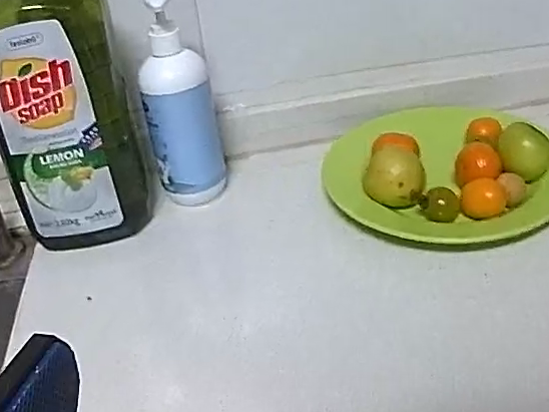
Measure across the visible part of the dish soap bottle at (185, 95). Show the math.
Actual size ≈ 5.7 cm
Opposite edges: (143, 104), (210, 90)
Size in the image = √((210 − 143)² + (104 − 90)²) = 68 px
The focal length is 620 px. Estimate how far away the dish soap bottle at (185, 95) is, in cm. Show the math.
Distance = focal length × actual size / size in the image = 620 × 5.7 / 68 = 52.0 cm
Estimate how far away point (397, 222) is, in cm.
45.9
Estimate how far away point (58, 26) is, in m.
0.398
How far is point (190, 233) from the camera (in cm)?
49.9
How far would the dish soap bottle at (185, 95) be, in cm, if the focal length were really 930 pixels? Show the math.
Distance = focal length × actual size / size in the image = 930 × 5.7 / 68 = 78.0 cm
